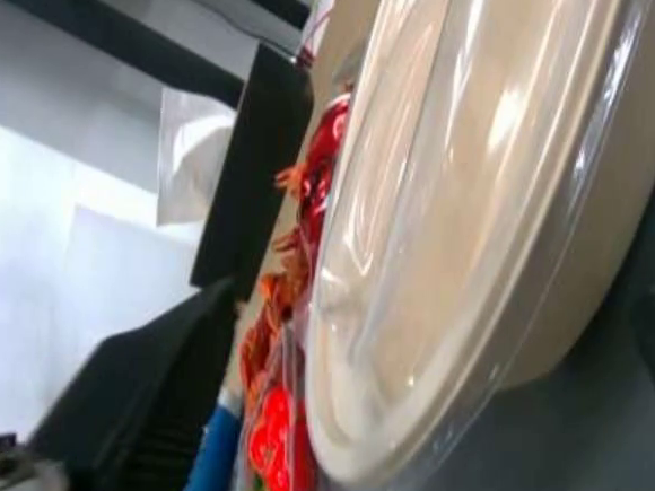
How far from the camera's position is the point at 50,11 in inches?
31.93

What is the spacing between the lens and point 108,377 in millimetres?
93

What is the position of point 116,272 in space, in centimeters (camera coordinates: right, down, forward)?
(-29.0, 3.0, 79.9)

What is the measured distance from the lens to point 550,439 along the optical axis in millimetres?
174

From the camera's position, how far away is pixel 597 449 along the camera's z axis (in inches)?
6.12

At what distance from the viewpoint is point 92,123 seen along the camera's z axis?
814mm

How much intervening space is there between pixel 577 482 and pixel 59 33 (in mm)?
919

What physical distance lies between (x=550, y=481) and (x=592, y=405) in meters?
0.024

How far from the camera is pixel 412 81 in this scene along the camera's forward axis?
0.217 meters

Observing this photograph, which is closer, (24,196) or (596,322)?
(596,322)

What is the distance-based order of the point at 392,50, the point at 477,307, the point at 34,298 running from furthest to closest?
1. the point at 34,298
2. the point at 392,50
3. the point at 477,307

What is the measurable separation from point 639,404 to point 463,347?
6.5 cm

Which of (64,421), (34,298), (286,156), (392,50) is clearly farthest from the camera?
(34,298)

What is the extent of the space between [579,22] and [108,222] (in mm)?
739

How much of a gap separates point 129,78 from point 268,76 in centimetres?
36.9

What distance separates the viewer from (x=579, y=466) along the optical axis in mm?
160

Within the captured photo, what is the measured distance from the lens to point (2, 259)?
2.706 ft

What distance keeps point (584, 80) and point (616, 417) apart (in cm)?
8.5

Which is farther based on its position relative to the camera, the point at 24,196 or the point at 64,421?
the point at 24,196

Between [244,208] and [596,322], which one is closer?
[596,322]

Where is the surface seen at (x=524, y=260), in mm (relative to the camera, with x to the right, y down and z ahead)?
(43, 2, 115)

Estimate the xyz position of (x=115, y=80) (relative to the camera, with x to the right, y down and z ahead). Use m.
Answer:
(-0.322, -0.189, 0.894)

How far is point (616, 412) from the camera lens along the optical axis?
0.502ft
